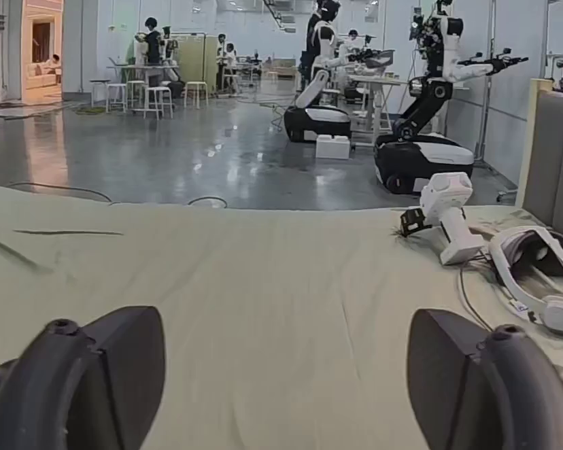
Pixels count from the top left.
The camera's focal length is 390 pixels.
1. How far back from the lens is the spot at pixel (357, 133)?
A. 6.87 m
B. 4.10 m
B. 4.10 m
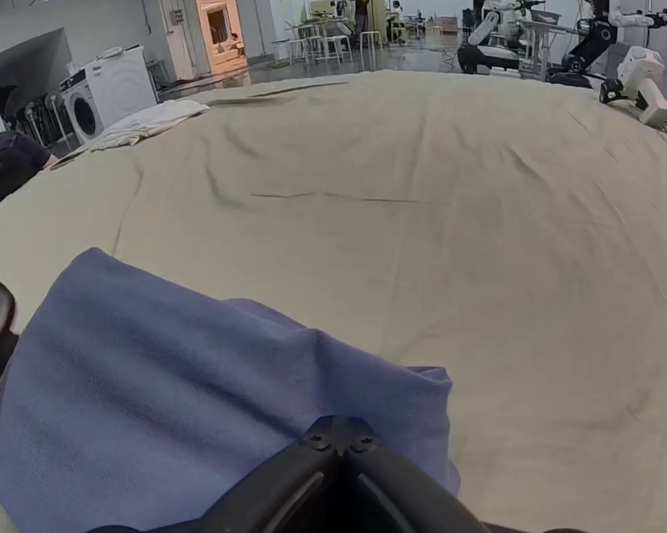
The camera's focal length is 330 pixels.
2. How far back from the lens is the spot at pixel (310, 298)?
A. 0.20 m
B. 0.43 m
A. 0.20 m
